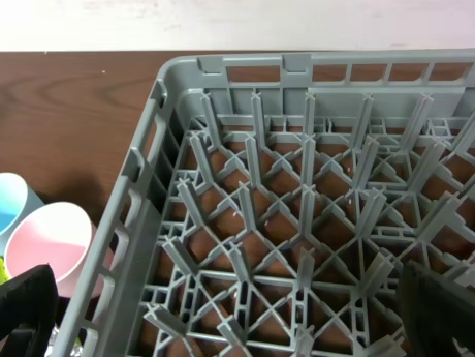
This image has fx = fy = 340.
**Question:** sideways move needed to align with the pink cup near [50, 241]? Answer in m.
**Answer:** left 0.156m

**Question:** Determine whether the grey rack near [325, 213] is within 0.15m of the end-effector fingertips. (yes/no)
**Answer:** no

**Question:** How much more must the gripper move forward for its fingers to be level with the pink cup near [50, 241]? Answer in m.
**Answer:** approximately 0.167m

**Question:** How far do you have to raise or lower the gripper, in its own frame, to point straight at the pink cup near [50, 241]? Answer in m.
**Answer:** down 0.108m

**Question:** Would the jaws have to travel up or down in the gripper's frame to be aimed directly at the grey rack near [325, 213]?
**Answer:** down

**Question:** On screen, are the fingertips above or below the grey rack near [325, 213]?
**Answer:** below

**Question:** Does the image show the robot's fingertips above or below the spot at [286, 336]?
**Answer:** above

